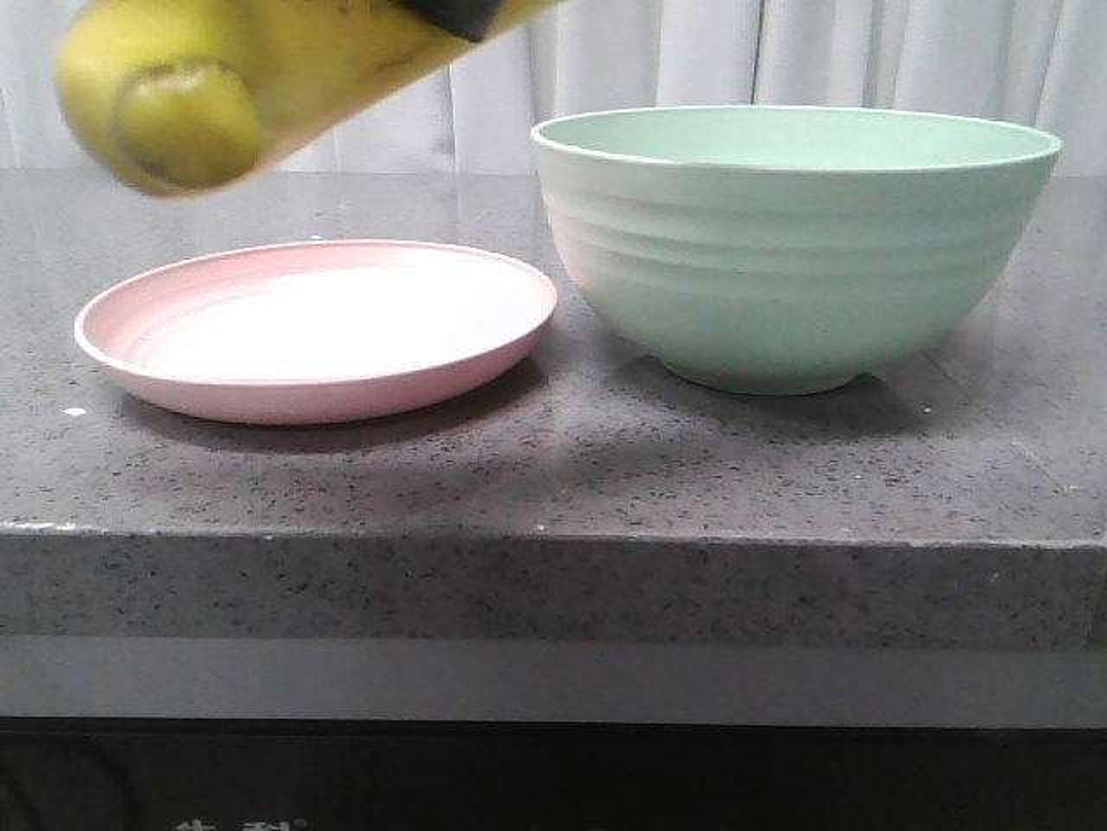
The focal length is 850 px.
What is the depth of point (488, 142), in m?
0.823
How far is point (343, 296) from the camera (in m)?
0.448
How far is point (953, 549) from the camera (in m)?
0.249
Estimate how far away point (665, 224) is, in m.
0.276
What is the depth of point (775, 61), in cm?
78.6
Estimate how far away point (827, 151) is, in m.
0.424
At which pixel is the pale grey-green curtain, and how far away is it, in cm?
(1040, 64), 81.5 cm
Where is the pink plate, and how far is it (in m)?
(203, 334), 0.400 m
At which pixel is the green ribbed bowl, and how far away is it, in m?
(748, 248), 0.267 m
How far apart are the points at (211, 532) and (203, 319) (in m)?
0.188
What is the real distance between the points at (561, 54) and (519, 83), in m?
0.047
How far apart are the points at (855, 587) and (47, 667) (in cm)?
27.3
